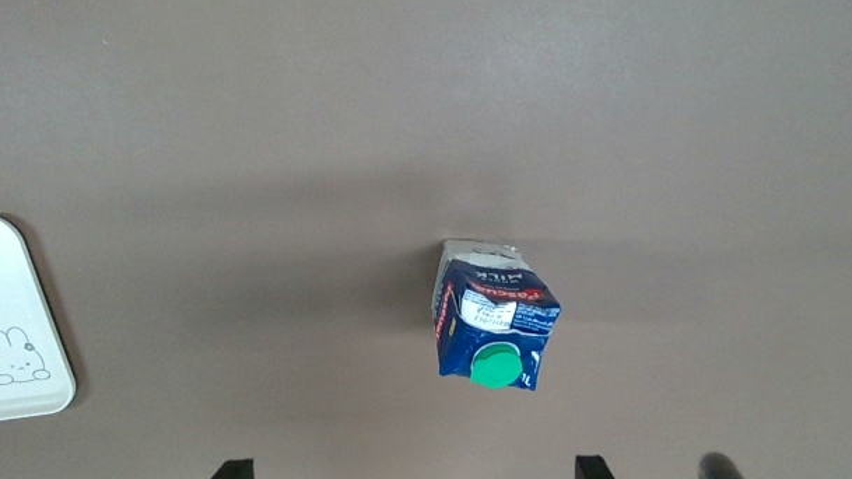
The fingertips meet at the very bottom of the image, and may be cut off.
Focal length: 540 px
In the tool frame, where vertically is the milk near 493,315 compared with the gripper's line of pointing? Up by 0.3 inches.
Lateral offset, tool tip to the milk near 493,315? Right by 1.5 inches.
Ignoring left-right and up-down, how far ahead of the fingers along the gripper's pointing direction is the milk near 493,315? 7.2 inches.
